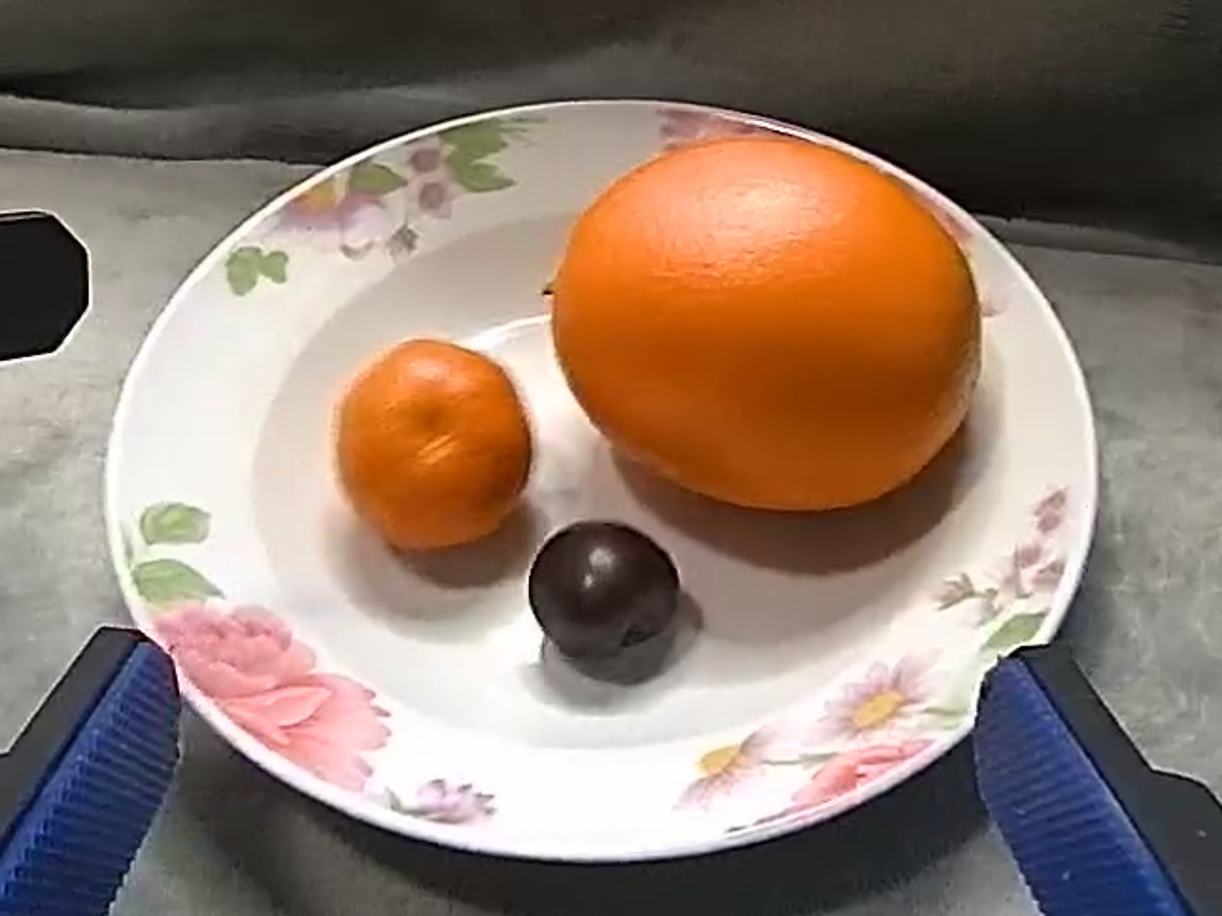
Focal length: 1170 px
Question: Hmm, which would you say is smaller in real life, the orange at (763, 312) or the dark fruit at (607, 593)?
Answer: the dark fruit

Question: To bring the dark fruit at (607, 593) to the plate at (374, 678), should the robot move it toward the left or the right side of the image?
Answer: left

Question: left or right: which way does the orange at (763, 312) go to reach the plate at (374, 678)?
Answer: left

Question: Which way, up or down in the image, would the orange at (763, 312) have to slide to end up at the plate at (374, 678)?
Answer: down

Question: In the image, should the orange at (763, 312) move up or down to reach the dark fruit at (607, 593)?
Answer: down

